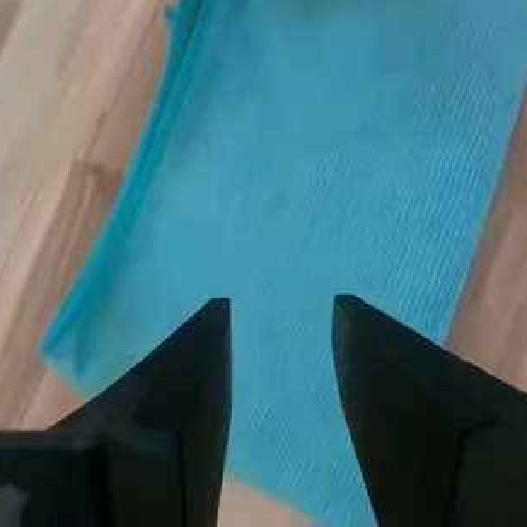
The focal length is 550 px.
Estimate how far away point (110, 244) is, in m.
0.250
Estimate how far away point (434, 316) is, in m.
0.193
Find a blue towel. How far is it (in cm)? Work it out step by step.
Position in the image: (307, 193)
Endpoints: (146, 131), (472, 258)
Span in the image = √((472 − 146)² + (258 − 131)²) = 350 px
Actual span ≈ 14.9 cm
Depth = focal length × actual span / span in the image = 550 × 14.9 / 350 = 23.4 cm
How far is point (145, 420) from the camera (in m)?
0.060
